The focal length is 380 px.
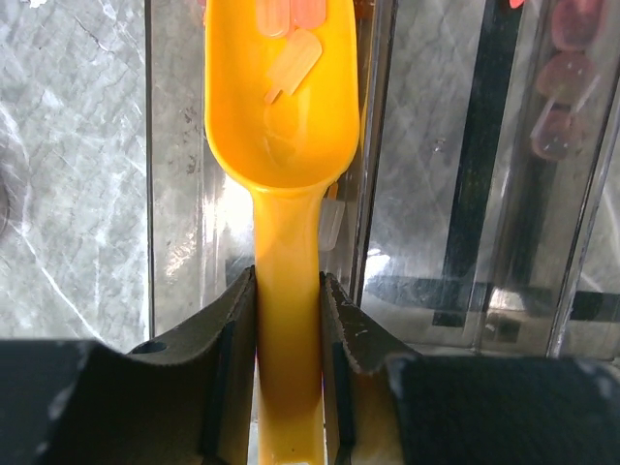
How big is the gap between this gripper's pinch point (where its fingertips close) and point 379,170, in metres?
0.079

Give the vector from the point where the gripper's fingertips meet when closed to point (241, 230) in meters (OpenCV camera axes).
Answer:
(-0.030, -0.020, 0.055)

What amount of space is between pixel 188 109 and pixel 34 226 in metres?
0.111

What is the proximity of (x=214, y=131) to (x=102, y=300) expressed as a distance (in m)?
0.140

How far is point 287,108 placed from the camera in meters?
0.150

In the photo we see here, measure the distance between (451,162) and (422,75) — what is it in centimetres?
4.5

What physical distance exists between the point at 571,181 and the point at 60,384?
0.735 ft

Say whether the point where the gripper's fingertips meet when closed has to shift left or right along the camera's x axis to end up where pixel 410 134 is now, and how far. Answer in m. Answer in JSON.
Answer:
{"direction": "right", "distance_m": 0.056}

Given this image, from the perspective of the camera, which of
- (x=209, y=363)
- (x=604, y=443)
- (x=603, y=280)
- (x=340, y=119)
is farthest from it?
(x=603, y=280)

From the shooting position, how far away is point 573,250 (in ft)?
0.649

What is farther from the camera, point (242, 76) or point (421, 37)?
point (421, 37)

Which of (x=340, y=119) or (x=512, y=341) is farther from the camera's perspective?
(x=512, y=341)

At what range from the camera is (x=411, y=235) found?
0.657ft

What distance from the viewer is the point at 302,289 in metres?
0.129

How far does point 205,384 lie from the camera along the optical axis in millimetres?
64

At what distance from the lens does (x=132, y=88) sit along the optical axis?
0.190 m

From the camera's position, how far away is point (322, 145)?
0.457ft

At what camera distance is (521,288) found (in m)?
0.204

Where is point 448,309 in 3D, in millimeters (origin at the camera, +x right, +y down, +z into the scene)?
(77, 41, 209)

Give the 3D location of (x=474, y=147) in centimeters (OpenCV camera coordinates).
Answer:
(8.3, -4.4, 18.8)

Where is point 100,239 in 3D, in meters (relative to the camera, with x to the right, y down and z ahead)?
(-0.116, 0.003, 0.210)

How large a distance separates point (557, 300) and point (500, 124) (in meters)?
0.101

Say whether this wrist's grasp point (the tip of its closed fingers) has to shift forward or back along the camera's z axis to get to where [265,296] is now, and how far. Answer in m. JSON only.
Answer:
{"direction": "back", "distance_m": 0.020}

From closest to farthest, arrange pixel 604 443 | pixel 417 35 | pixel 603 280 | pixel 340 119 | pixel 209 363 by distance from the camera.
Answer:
pixel 604 443 → pixel 209 363 → pixel 340 119 → pixel 417 35 → pixel 603 280

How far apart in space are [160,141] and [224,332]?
0.142 metres

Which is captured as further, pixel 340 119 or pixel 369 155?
pixel 369 155

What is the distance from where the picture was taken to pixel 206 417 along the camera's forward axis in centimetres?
6.6
